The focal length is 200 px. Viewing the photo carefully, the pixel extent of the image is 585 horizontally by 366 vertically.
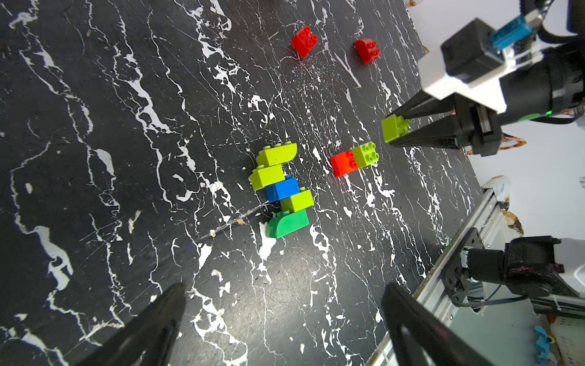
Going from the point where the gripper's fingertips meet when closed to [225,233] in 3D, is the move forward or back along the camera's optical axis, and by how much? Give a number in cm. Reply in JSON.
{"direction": "forward", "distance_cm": 13.6}

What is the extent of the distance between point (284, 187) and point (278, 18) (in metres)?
0.266

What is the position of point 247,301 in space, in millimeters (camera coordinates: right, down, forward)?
(-43, 128, 230)

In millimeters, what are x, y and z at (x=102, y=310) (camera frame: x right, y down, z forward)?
(-156, 104, 174)

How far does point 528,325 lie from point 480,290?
287 millimetres

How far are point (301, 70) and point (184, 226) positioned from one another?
27.5 cm

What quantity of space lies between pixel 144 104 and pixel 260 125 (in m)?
0.130

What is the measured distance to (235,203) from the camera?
243 mm

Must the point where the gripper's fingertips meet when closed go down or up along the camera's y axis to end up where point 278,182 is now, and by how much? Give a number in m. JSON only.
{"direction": "up", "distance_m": 0.047}

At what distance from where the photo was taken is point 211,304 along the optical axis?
0.213 meters

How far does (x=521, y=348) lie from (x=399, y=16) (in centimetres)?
83.7

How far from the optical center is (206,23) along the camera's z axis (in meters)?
0.268

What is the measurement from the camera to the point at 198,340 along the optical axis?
201 millimetres

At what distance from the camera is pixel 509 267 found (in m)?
0.362

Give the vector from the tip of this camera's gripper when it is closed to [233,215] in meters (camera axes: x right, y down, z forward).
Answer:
(-0.061, -0.010, 0.144)

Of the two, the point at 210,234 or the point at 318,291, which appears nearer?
the point at 210,234

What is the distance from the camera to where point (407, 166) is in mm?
424

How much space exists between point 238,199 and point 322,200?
0.414 feet

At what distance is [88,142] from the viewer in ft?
0.622

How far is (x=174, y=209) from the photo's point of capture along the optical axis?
0.212 meters

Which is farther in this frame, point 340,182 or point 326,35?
point 326,35

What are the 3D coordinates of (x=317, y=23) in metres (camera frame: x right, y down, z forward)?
(0.059, -0.266, 0.372)

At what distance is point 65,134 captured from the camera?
0.183 m

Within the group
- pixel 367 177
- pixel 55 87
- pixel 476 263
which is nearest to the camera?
pixel 55 87

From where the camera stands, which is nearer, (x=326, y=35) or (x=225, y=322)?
(x=225, y=322)

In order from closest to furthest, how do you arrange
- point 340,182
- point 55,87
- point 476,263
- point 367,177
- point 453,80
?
1. point 453,80
2. point 55,87
3. point 340,182
4. point 367,177
5. point 476,263

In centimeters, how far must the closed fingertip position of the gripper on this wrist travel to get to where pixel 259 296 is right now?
16.3
